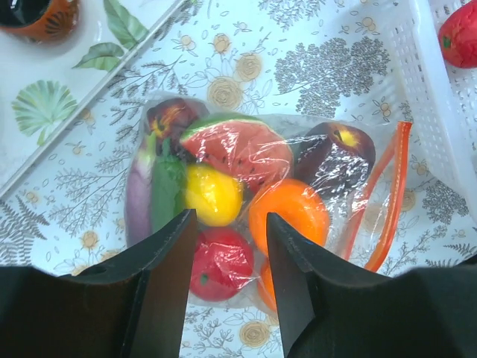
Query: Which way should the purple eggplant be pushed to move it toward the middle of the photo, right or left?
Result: right
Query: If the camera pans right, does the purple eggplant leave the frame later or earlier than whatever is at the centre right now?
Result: earlier
